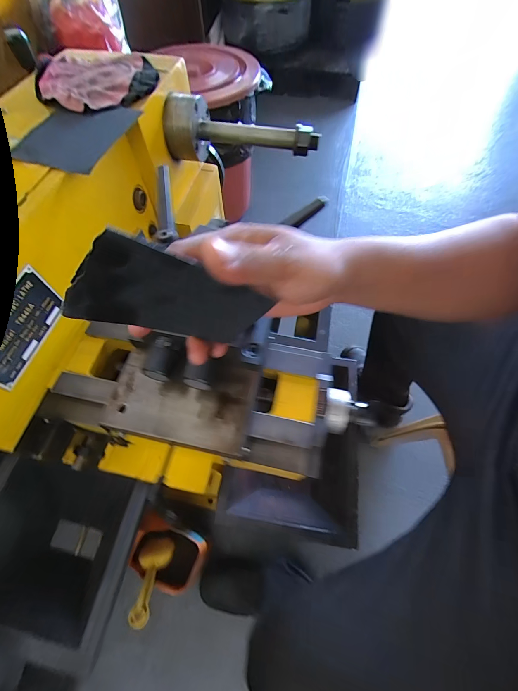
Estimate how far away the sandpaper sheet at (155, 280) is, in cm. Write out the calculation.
Endpoints: (76, 271), (274, 304)
Physical span ≈ 12.9 cm
Span in the image = √((274 - 76)² + (304 - 271)²) = 201 px
Focal length ≈ 290 px
Depth = focal length · physical span / span in the image = 290 · 12.9 / 201 = 18.6 cm
